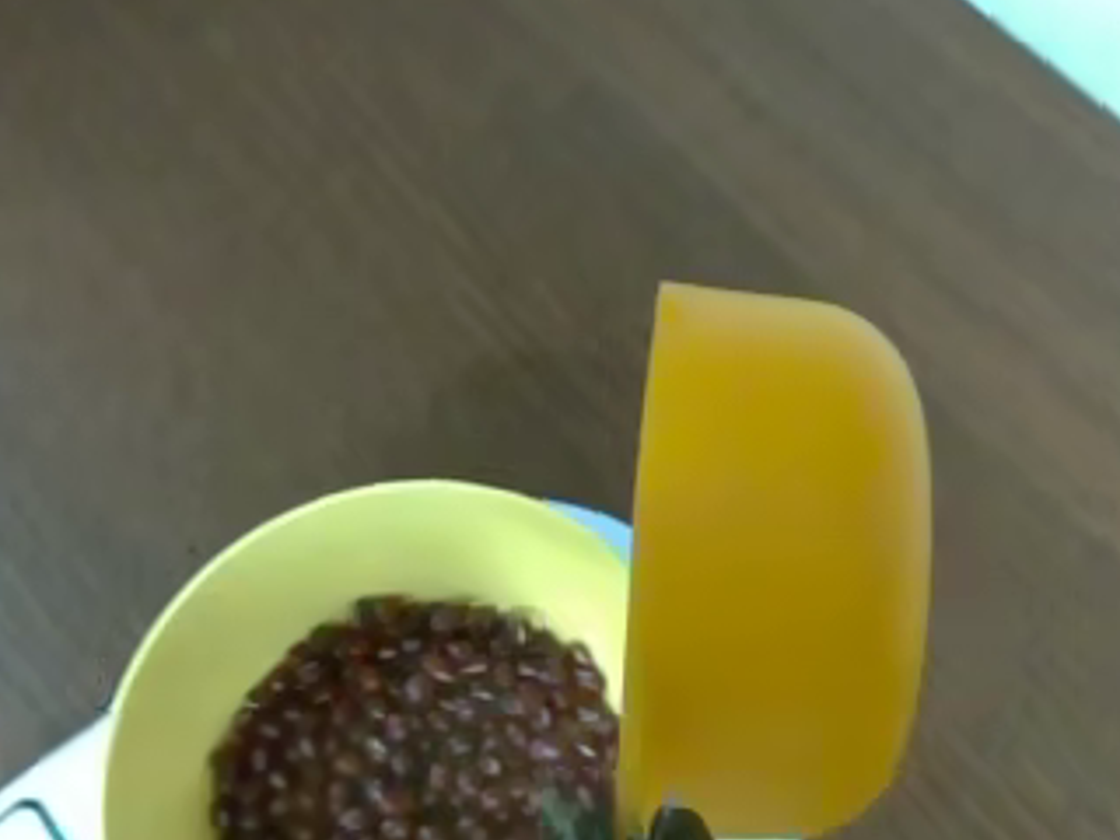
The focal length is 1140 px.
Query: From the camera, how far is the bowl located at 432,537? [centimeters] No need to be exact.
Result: 26 cm
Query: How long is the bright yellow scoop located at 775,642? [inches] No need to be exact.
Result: 2 in
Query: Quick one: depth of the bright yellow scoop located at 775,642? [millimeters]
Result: 106 mm
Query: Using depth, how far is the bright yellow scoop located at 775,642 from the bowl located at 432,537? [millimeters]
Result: 167 mm
